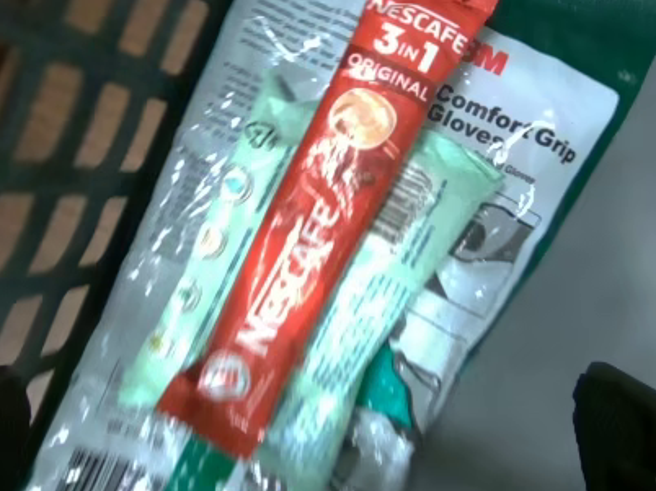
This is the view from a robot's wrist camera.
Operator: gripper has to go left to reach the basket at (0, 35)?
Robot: Yes.
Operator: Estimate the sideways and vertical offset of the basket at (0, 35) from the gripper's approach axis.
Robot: 6.3 centimetres to the left, then 5.6 centimetres up.
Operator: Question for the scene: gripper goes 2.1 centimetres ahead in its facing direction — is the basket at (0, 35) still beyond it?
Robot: Yes.
